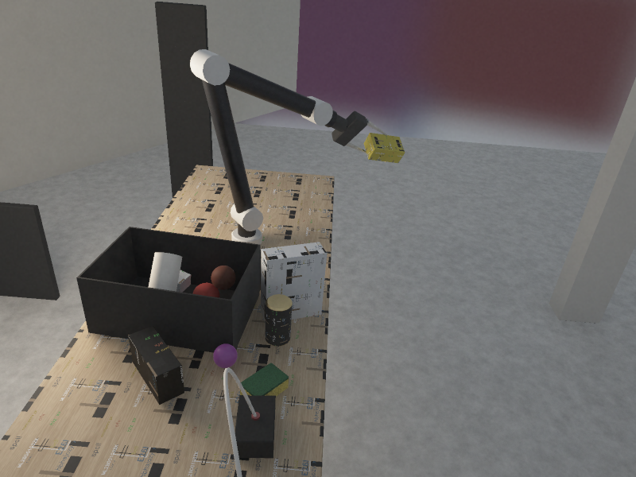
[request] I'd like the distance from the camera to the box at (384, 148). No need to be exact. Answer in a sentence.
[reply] The box at (384, 148) sits about 1.8 m away.
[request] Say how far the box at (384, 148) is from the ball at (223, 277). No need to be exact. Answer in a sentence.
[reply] The distance is about 0.8 m.
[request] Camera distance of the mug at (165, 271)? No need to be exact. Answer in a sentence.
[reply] The camera is 1.2 m from the mug at (165, 271).
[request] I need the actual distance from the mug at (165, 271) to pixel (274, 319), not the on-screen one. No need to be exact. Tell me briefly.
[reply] About 0.3 m.
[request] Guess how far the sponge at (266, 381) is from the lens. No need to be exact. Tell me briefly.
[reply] Roughly 1.1 m from the viewpoint.
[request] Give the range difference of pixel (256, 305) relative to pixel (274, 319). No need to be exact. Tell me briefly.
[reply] by 0.2 m
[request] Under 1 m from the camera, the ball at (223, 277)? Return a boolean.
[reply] False
